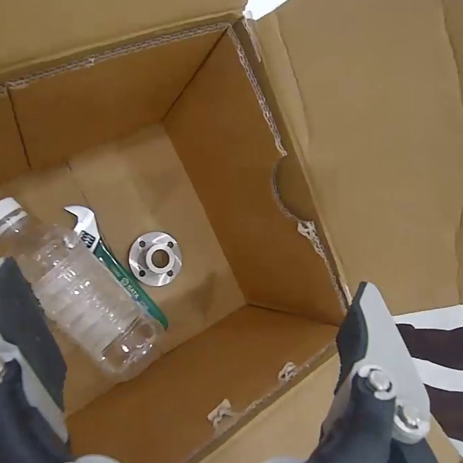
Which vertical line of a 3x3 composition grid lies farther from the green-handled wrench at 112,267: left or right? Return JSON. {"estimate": "right"}
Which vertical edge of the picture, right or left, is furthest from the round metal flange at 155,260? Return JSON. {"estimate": "right"}
